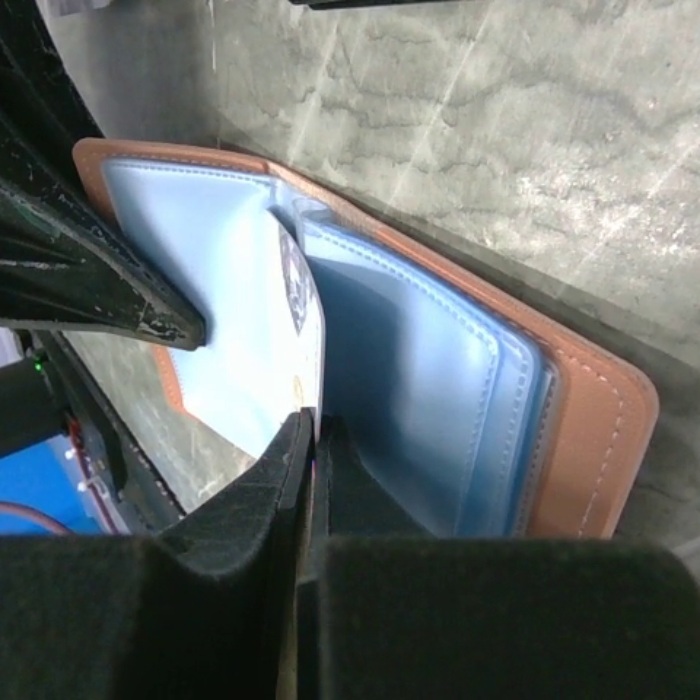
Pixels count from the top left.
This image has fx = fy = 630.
[request] What lateral offset separates the card holder at <588, 419> from the gripper's fingertips?
[reply] Right 42 mm
[request] Tell me the distance from the viewpoint to the card holder at <588, 419>.
[reply] ~95 mm
